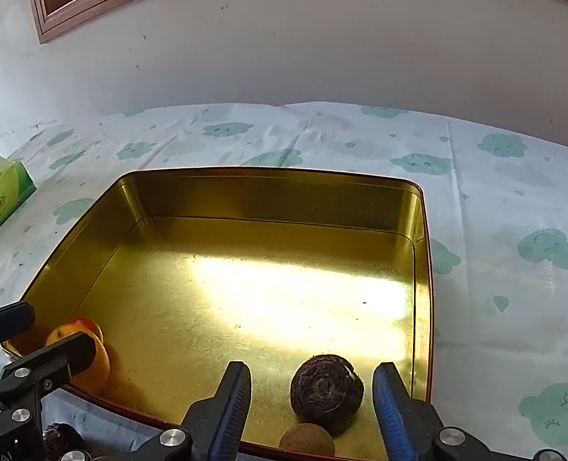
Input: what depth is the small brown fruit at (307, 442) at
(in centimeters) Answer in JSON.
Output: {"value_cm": 12.3}
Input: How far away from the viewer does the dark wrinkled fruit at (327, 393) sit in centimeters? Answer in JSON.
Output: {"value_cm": 14.1}
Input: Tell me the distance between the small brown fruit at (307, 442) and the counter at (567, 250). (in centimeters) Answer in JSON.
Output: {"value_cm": 25.8}
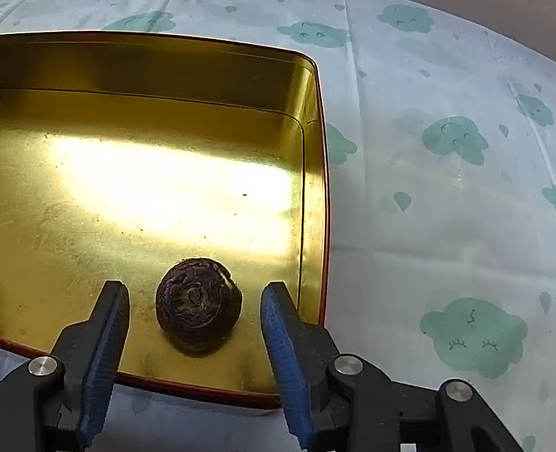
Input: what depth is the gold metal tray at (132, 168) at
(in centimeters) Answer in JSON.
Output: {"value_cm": 20.0}
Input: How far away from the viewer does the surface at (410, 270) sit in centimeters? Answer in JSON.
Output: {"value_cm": 19.6}
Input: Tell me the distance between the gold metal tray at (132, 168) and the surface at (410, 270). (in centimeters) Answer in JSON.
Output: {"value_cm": 16.0}
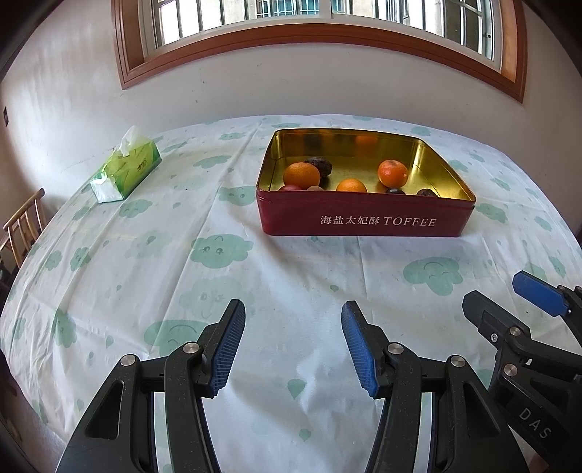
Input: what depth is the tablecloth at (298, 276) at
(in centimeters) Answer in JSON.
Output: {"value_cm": 18.9}
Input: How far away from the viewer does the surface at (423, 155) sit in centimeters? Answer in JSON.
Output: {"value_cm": 28.8}
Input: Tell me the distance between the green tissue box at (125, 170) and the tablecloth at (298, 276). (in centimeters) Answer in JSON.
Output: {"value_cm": 34.5}
